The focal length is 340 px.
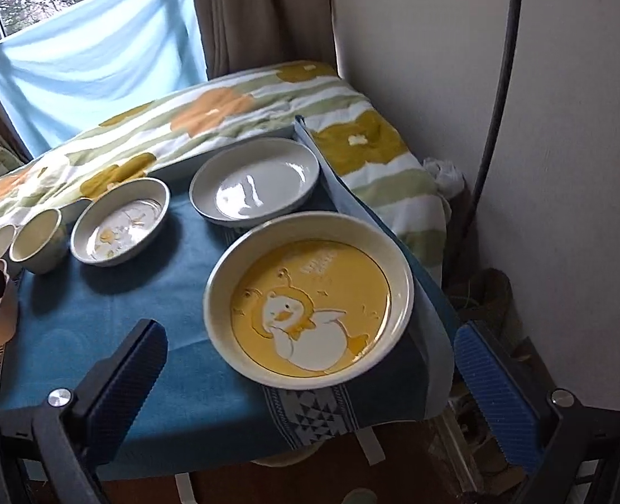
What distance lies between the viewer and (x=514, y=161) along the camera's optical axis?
595 mm

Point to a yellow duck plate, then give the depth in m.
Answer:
(308,303), 0.330 m

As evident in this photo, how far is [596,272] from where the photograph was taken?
1.480 ft

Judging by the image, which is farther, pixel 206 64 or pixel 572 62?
pixel 206 64

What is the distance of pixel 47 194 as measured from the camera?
2.941 feet

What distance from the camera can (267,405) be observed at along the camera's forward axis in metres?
0.274

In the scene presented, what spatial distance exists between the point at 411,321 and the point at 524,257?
1.731 ft

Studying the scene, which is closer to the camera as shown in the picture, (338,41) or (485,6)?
(485,6)

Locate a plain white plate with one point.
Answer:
(255, 180)

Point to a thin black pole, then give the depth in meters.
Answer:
(505, 68), 0.344 meters

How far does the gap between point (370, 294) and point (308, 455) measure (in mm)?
654

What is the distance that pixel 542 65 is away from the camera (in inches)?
16.27

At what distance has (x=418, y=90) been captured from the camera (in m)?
0.844

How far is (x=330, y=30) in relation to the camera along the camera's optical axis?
1201mm

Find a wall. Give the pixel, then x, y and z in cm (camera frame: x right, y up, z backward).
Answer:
(587,124), at (43.5, 18.8, -37.7)

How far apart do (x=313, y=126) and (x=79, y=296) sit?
0.721 meters

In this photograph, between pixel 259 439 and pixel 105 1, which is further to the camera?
pixel 105 1

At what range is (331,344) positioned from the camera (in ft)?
0.984

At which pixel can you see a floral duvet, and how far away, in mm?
(208, 114), 1019 mm

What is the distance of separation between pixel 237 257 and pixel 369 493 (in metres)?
0.761

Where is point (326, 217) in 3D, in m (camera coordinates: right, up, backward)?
(0.017, 0.036, -0.357)

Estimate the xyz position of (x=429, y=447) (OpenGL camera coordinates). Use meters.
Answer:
(0.324, -0.540, -0.791)
